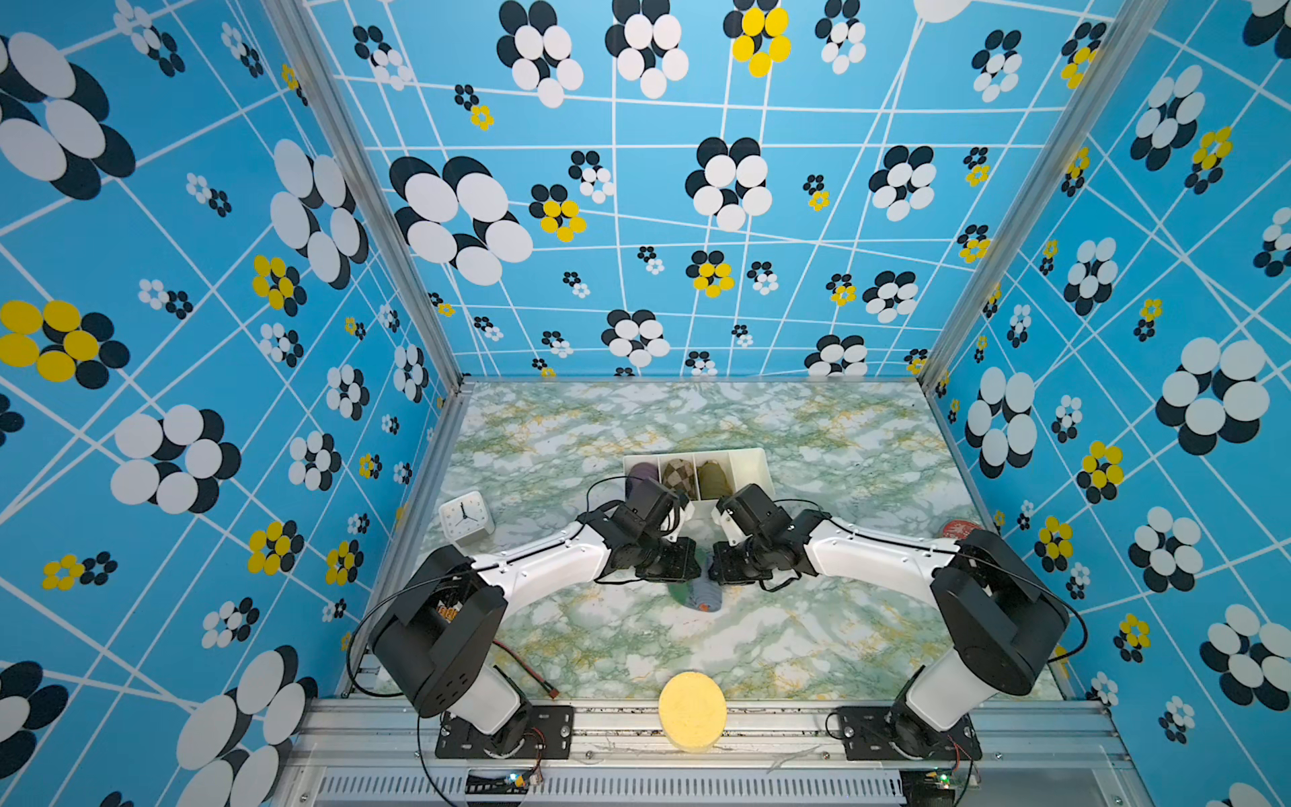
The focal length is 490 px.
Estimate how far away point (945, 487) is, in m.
1.029
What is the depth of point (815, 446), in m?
1.097
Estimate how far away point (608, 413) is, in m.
1.162
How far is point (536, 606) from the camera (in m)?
0.881
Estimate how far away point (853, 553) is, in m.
0.578
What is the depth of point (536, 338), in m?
1.180
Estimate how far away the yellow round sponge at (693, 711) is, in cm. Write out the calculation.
Edges: (659, 711), (727, 711)
Actual span ≈ 10.2 cm
Span in pixels = 727 − 659 = 68 px
Distance from the camera = focal length × actual span ÷ span in pixels = 490 × 10.2 ÷ 68 = 73.5 cm
